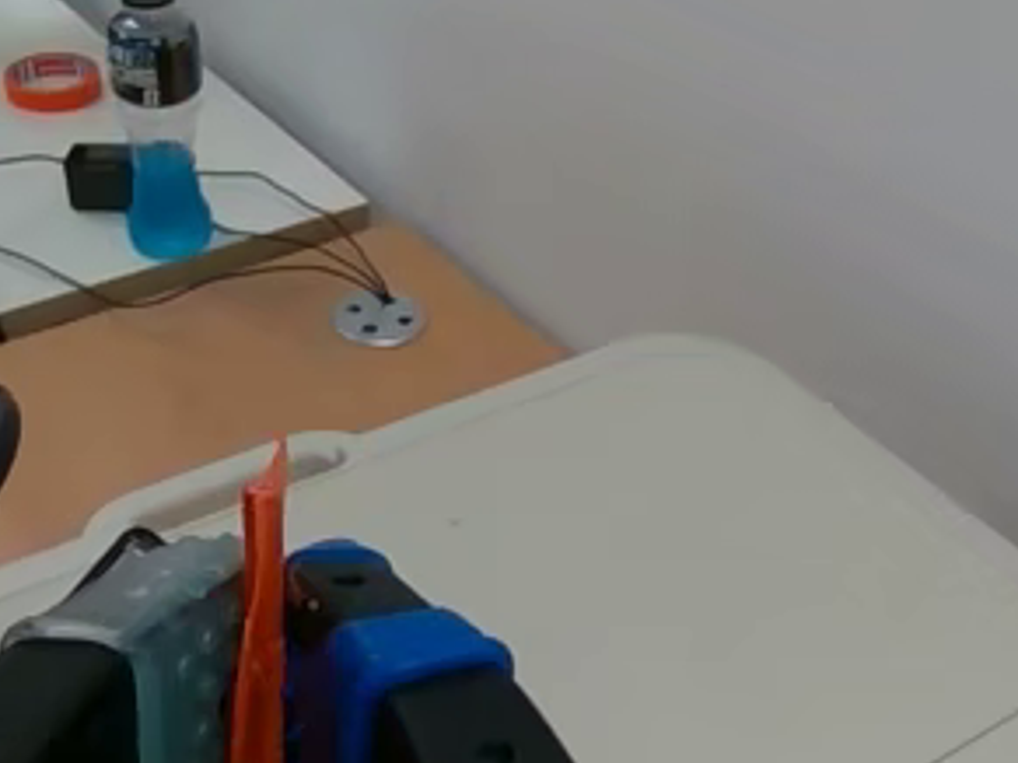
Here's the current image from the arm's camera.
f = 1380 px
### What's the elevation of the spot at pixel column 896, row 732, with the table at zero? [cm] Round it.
0

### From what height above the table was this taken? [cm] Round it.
40

